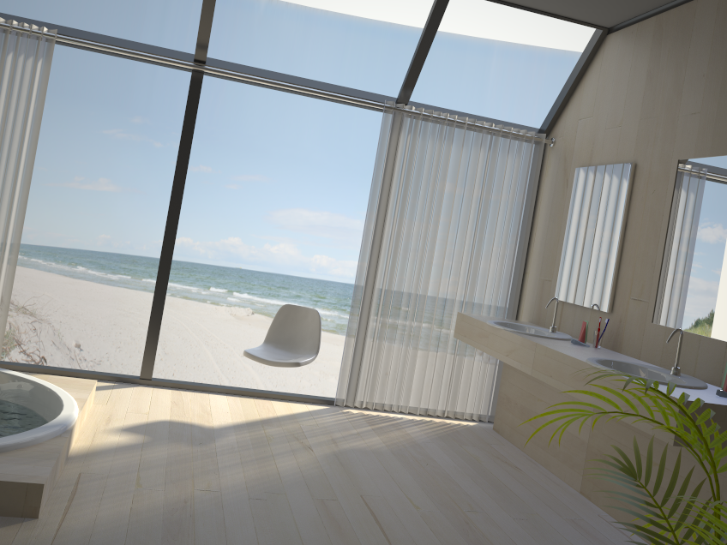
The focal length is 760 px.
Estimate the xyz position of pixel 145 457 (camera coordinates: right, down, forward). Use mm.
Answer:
(-1013, 855, 3600)

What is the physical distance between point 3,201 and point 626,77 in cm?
382

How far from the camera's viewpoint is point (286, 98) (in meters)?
15.1

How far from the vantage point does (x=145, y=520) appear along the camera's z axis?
9.53 feet

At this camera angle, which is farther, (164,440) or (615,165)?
(615,165)

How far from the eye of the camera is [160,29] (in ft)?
47.3

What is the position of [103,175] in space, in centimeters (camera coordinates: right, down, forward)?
(-491, -184, 1433)

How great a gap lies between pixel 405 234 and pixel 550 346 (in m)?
1.54

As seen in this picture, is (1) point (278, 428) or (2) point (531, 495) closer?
(2) point (531, 495)

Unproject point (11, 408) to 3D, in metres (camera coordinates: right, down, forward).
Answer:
(-1.79, 0.69, 3.94)

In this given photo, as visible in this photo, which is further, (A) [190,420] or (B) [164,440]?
(A) [190,420]

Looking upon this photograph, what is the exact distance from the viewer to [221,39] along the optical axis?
1475cm

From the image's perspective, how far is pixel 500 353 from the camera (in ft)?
14.6

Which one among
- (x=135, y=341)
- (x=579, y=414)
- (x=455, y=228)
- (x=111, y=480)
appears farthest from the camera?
(x=135, y=341)

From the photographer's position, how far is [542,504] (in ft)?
12.7

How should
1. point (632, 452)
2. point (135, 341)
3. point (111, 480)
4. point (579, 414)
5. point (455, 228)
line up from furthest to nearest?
point (135, 341), point (455, 228), point (632, 452), point (111, 480), point (579, 414)

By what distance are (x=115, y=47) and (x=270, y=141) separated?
10569 millimetres

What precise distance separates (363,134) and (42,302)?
6897 mm

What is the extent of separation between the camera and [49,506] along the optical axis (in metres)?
2.89

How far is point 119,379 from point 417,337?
196 centimetres

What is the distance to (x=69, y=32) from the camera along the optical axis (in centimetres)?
466

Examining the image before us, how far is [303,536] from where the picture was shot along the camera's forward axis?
300 centimetres

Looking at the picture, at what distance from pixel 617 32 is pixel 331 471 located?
3.17 metres
